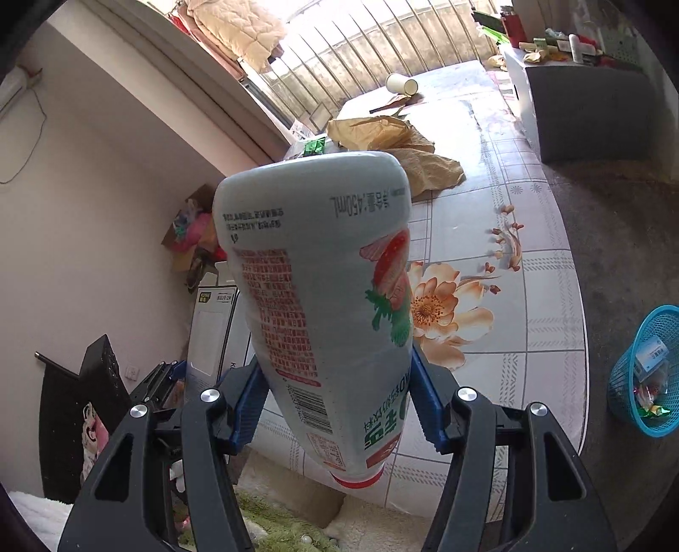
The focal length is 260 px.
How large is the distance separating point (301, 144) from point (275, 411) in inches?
27.54

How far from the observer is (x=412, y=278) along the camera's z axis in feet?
0.882

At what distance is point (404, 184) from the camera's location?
70 millimetres

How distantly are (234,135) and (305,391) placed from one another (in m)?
1.450

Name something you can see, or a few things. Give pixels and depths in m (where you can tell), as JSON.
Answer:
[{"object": "blue mesh basket", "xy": [637, 382]}, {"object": "paper cup", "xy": [401, 84], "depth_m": 0.569}]

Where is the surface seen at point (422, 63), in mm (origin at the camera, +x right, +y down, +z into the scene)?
(653, -1674, 1413)

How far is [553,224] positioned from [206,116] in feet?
4.752

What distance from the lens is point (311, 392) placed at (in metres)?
0.080

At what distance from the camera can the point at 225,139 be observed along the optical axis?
113.1cm

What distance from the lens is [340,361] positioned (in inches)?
2.93

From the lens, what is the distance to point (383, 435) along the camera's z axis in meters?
0.093

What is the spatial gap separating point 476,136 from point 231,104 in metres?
1.229

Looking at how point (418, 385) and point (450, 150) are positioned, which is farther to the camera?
point (450, 150)

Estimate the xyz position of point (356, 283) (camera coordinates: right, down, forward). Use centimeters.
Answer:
(0.5, 0.1, 6.8)

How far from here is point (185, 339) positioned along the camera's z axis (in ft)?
4.798

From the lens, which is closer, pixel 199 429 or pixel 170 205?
pixel 199 429

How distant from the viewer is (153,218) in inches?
51.21

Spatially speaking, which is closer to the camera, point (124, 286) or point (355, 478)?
point (355, 478)
